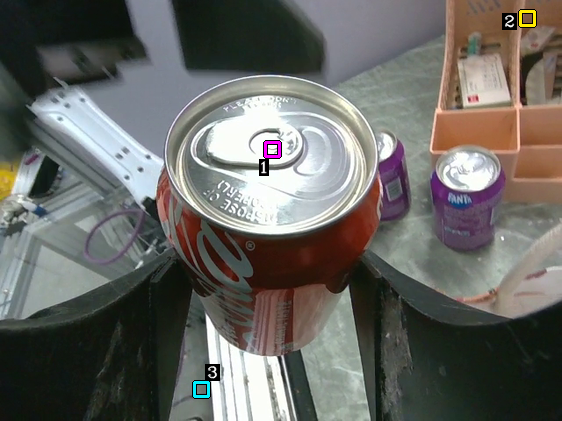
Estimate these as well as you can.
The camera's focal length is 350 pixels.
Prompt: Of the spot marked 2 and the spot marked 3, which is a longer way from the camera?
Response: The spot marked 2

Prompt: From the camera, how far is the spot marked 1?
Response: Roughly 0.086 metres

